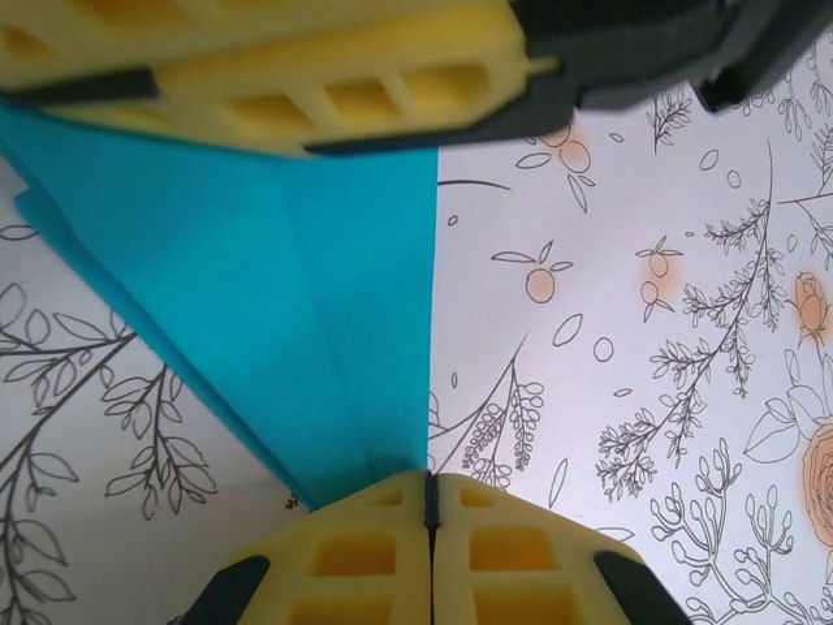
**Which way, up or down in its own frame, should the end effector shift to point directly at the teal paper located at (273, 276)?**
Up

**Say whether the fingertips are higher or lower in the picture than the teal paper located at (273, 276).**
Lower

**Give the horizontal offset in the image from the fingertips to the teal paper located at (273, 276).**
28 millimetres left

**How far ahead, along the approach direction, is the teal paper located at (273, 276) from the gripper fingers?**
About 15 millimetres

